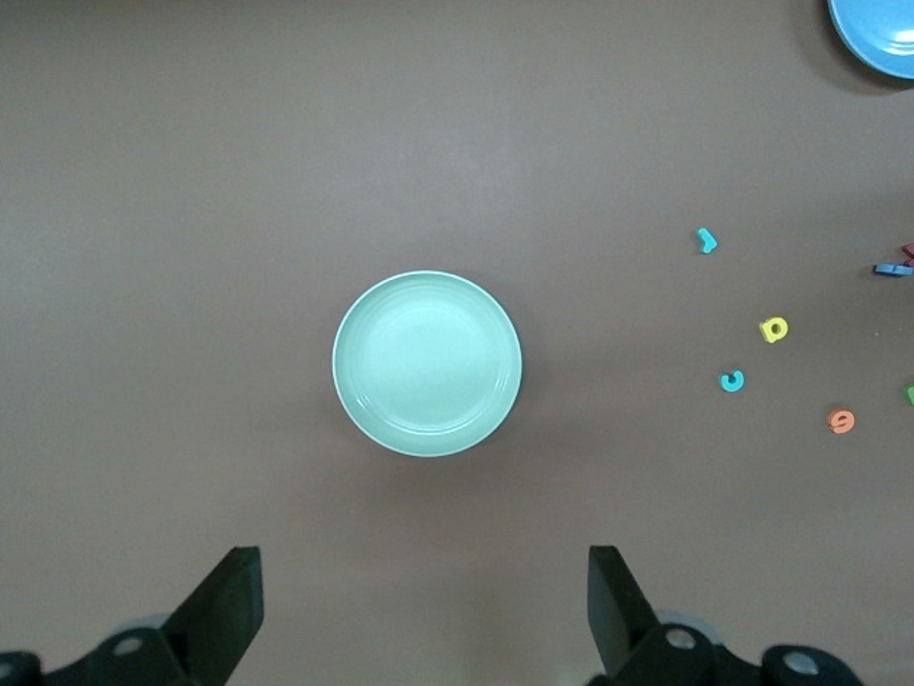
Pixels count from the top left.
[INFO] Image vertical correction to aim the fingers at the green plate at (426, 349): Up.
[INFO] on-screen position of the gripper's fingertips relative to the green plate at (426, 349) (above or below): Below.
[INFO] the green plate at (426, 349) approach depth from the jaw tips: 435 mm.
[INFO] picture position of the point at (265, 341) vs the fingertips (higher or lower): Higher.
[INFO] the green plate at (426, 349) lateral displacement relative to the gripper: Left 28 mm.
